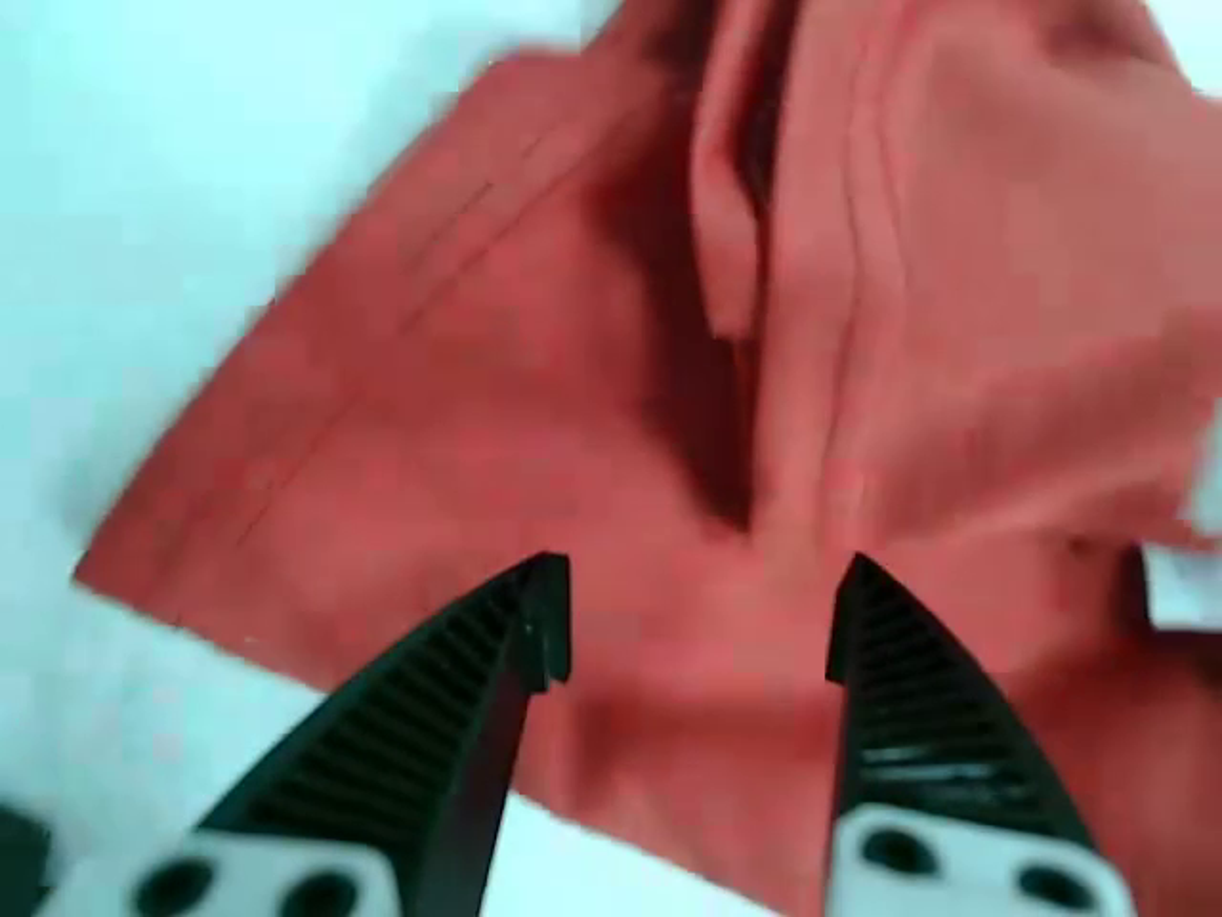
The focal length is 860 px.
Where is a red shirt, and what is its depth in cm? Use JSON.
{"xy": [917, 287], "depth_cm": 14.5}
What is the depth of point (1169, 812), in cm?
17.3
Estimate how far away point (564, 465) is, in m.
0.157
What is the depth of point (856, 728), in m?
0.091
